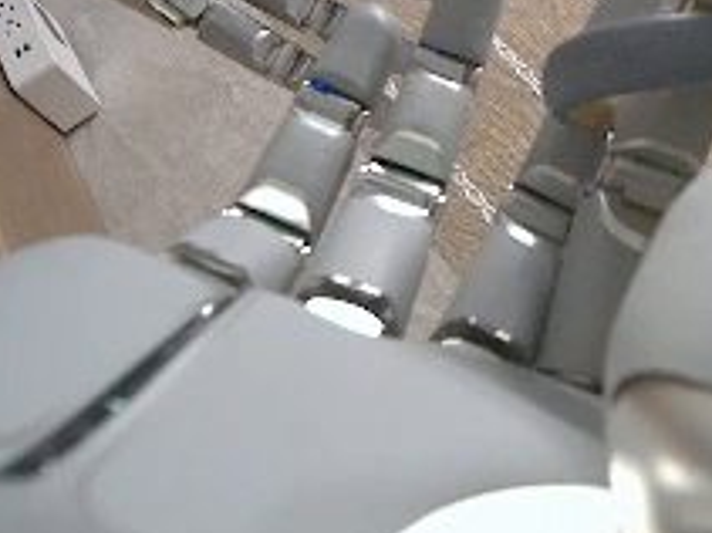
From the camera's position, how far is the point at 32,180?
0.723 meters

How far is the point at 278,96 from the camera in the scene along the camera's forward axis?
787mm

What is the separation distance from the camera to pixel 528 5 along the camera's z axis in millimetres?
713

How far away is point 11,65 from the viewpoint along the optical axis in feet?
2.746

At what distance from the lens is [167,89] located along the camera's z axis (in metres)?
0.848

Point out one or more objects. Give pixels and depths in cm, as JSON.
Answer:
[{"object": "white block", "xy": [28, 38], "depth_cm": 84.8}]

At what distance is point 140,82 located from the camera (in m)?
0.866
